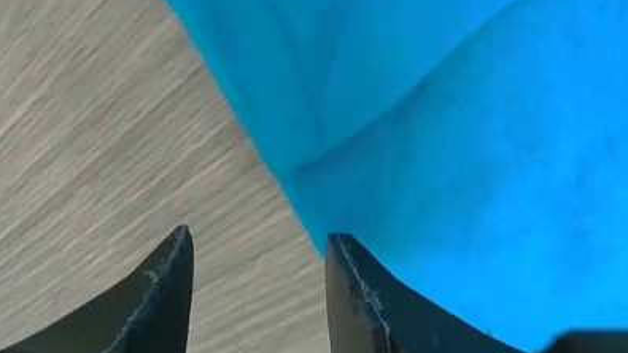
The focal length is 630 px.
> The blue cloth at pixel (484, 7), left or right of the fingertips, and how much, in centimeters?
right 4.6 cm
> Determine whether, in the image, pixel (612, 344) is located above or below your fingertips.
below
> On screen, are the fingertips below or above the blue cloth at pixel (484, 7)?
below
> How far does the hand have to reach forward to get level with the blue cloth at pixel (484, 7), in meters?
0.026 m
